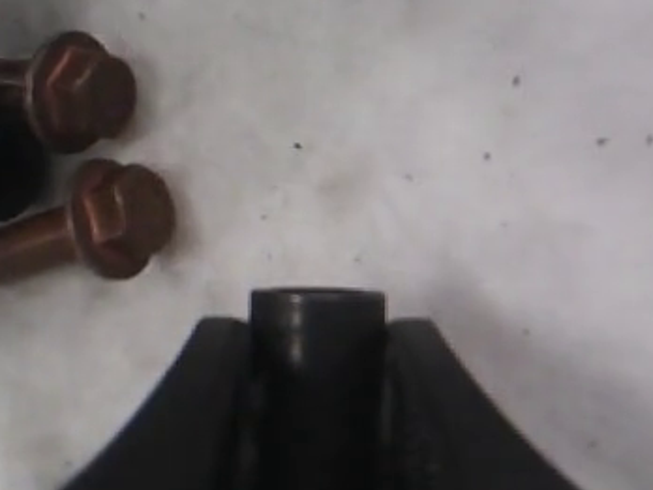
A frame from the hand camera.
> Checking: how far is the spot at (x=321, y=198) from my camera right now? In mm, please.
156 mm
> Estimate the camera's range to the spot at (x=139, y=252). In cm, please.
15.4 cm
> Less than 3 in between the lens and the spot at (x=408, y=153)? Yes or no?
No
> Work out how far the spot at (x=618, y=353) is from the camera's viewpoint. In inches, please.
5.6 in
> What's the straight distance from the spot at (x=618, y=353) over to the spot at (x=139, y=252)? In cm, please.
7.7 cm
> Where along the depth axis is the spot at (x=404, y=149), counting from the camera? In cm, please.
15.0 cm
